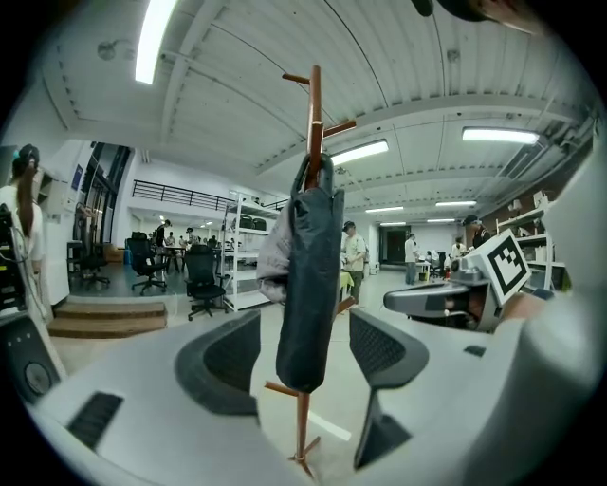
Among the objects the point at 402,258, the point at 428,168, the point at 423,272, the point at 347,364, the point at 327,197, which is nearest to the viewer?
the point at 327,197

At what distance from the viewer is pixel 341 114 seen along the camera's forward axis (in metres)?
1.40

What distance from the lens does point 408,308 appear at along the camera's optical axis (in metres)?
0.14

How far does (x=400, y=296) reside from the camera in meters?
0.15

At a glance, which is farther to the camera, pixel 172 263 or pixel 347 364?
pixel 172 263

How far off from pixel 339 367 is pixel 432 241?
6596mm

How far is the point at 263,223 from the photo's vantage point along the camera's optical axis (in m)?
2.53

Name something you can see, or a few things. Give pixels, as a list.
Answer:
- umbrella (308, 276)

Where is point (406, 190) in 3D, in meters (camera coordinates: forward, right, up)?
(3.346, 2.818, 1.426)

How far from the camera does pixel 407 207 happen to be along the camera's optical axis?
4.18 metres

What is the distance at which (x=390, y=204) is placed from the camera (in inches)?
174.20

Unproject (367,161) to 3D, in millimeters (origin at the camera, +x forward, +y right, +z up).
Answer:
(2405, 1208, 1534)

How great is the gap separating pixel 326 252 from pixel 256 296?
278.6 cm

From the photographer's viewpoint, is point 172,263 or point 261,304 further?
point 172,263

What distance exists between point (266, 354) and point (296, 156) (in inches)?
108.65

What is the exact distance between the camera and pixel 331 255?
15.7 centimetres

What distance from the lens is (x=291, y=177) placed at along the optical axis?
3.23 m

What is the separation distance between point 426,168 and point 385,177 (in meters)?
0.92
